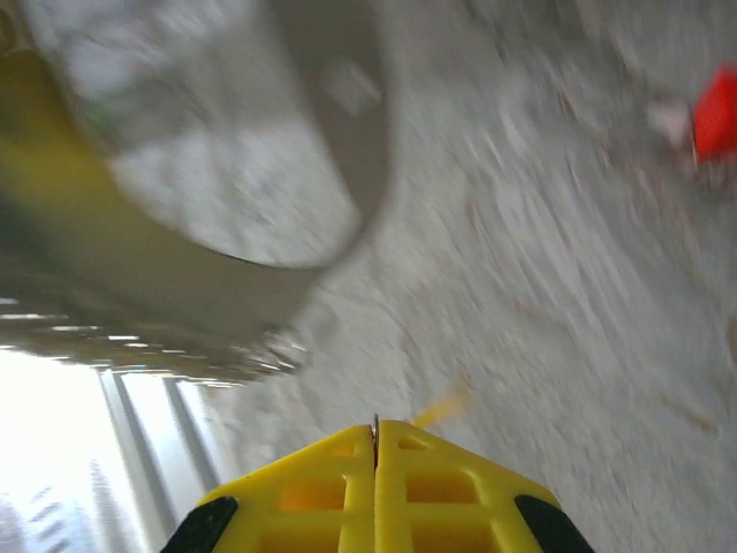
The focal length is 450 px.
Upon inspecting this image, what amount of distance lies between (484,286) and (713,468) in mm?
121

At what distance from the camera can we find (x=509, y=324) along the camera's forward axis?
0.730 ft

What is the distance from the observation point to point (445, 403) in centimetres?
21.8

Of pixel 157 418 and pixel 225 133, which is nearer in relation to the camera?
pixel 157 418

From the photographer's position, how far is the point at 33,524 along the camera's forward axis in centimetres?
25.3

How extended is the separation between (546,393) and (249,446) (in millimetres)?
152

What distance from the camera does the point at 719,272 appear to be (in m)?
0.206

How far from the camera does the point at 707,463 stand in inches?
7.30

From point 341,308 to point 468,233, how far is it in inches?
3.14

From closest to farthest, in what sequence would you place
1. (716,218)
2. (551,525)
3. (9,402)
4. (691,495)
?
(551,525)
(691,495)
(716,218)
(9,402)

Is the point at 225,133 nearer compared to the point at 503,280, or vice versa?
the point at 503,280

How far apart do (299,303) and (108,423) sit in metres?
0.134

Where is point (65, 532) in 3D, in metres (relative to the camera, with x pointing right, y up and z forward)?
(-0.169, -0.142, 0.247)

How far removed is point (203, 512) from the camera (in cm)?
6.1

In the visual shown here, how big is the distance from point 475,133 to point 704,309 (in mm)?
146

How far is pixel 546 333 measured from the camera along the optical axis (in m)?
0.217

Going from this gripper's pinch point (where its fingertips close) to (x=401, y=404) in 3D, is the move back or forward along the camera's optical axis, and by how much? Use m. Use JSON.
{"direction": "forward", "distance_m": 0.130}

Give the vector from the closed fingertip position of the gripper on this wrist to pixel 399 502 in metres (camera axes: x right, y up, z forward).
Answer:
(0.003, 0.004, -0.031)

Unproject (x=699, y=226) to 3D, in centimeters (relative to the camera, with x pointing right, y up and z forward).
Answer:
(15.9, 2.4, 21.4)

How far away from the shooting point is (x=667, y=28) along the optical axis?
0.820ft

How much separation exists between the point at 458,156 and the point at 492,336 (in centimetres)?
10.5

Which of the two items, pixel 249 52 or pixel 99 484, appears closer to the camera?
pixel 99 484

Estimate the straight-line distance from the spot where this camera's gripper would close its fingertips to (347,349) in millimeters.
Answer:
146

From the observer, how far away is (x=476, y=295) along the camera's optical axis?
0.231 metres

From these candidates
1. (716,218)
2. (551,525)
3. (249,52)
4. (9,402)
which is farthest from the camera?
(249,52)

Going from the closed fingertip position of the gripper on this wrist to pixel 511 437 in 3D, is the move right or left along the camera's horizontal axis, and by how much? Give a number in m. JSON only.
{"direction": "right", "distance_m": 0.064}

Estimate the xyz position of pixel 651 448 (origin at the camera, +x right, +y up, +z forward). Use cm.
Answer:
(12.1, -7.4, 19.2)
